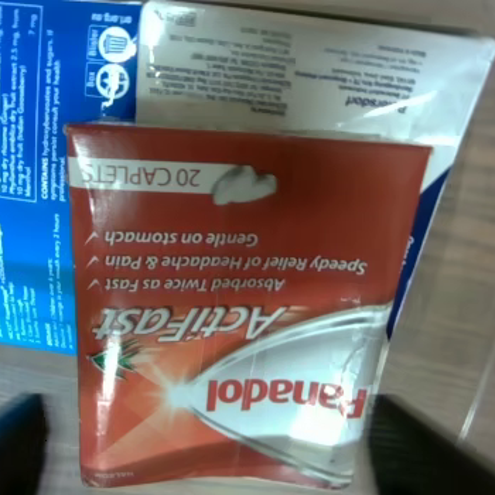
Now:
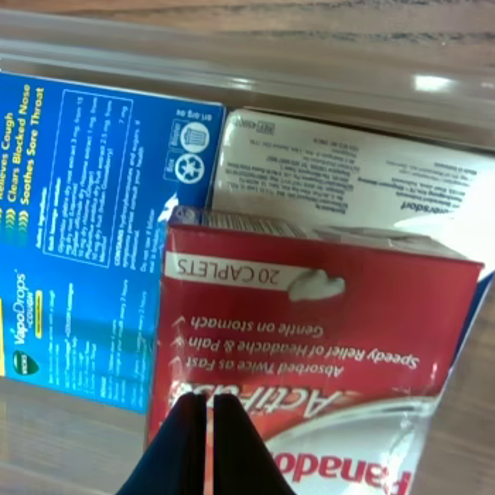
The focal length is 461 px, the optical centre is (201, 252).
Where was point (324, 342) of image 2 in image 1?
[260, 252]
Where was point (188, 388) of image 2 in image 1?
[112, 314]
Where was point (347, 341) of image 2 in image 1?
[286, 249]
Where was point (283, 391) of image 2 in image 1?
[220, 310]
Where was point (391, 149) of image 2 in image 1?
[328, 33]
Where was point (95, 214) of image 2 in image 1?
[14, 142]
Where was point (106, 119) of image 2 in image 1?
[15, 31]
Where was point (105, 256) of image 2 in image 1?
[31, 190]
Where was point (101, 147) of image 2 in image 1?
[12, 65]
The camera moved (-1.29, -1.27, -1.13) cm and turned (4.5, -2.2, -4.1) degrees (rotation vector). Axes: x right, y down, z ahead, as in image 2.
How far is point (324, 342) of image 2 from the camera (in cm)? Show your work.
In image 1: (260, 252)
Lens distortion: small
With the camera's turn undone = (260, 252) rotated by (-4.5, 2.2, 4.1) degrees = (277, 293)
Parallax in y = 293 - 342 = -49 px
Pixels from centre = 293 - 252 = 41 px
Depth = (focal length * move down - pixels from centre * move ahead) / parallax = (461 * (-1.27) - 41 * (-1.13)) / (-49) = (-585.47 - (-46.33)) / (-49) = -539.14 / (-49) = 11.0 cm
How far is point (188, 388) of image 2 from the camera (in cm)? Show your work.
In image 1: (112, 314)
Lens distortion: small
With the camera's turn undone = (112, 314) rotated by (-4.5, 2.2, 4.1) degrees = (124, 345)
Parallax in x = 124 - 188 = -64 px
Pixels from centre = 124 - 201 = -77 px
Depth = (focal length * move right - pixels from centre * move ahead) / parallax = (461 * (-1.29) - (-77) * (-1.13)) / (-64) = (-594.69 - 87.01) / (-64) = -681.7 / (-64) = 10.7 cm
